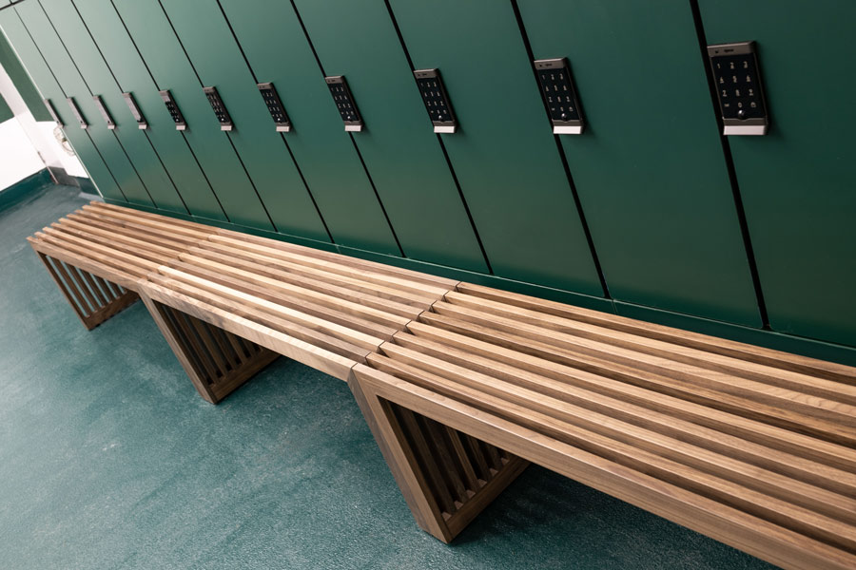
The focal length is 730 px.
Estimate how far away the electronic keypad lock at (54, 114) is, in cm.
527.3
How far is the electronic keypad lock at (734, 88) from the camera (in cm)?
153.0
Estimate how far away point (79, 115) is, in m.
4.92
